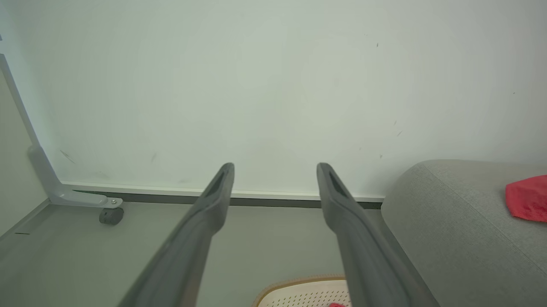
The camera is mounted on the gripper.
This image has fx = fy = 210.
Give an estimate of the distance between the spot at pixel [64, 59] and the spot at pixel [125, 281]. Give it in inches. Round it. 22in
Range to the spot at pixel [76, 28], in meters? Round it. 0.45m
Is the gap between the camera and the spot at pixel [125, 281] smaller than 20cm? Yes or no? no
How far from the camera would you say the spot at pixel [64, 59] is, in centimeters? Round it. 48cm
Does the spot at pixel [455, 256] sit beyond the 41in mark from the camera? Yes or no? no
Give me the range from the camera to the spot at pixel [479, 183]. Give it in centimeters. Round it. 48cm
